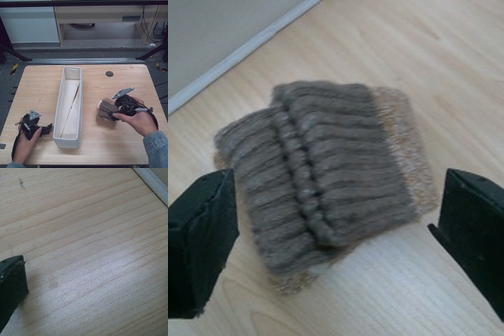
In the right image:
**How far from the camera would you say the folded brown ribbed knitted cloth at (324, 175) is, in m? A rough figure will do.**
about 0.14 metres

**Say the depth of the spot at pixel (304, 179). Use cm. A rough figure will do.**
about 14 centimetres

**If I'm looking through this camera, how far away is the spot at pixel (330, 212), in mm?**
about 135 millimetres

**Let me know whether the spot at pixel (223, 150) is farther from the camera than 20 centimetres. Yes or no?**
no

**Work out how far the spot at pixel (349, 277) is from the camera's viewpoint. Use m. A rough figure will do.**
about 0.21 metres

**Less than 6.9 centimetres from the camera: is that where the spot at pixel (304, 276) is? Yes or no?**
no

